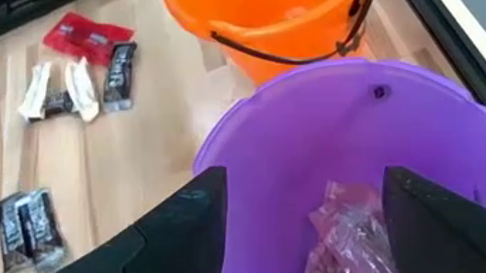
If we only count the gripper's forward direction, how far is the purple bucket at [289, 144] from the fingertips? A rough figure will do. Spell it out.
nineteen centimetres
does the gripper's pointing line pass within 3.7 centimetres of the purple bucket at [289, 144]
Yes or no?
no
